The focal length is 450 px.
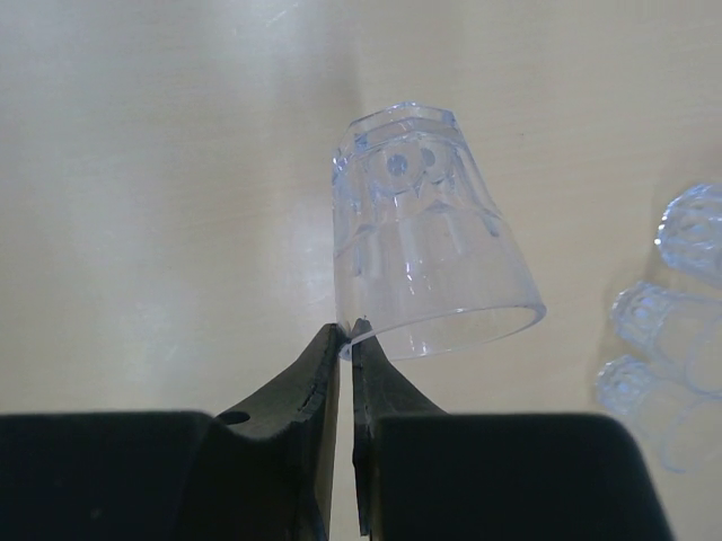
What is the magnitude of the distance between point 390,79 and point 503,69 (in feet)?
0.228

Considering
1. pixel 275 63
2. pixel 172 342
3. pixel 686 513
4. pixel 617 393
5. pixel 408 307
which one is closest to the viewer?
pixel 408 307

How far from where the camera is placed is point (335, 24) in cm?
22.8

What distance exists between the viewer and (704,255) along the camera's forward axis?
34.4cm

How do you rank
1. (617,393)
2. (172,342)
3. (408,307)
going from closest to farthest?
(408,307), (172,342), (617,393)

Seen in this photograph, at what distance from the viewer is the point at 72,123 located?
0.701 ft

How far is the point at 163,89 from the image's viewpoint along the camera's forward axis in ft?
0.718

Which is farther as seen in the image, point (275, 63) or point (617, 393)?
point (617, 393)

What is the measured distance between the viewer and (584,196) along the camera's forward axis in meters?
0.301

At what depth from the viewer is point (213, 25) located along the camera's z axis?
215mm

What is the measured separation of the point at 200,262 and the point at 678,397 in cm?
41.7

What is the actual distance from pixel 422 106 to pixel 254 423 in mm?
224

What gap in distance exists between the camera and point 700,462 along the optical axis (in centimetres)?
43.2

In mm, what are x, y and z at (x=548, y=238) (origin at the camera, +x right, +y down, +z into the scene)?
(127, -24, 305)

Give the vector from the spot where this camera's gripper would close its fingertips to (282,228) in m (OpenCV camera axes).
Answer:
(-0.041, -0.045, 0.108)

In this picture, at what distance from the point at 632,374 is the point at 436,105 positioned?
0.265 metres

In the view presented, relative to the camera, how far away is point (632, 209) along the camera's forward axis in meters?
0.315

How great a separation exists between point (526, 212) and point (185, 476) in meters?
0.294

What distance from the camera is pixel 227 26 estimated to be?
0.711 feet

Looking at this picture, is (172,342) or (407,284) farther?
(172,342)

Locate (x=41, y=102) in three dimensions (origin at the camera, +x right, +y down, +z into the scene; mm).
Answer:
(-152, -81, 208)

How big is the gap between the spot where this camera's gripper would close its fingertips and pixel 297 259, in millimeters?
124

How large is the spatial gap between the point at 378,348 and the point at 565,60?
243 mm

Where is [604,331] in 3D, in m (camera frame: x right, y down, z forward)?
(0.189, 0.046, 0.347)

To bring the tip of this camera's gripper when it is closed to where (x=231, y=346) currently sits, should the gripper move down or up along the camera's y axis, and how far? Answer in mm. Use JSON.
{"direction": "down", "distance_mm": 25}

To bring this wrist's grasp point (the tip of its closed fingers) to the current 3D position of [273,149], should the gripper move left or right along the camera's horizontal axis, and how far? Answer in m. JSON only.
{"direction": "left", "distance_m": 0.043}

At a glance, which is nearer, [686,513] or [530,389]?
[530,389]
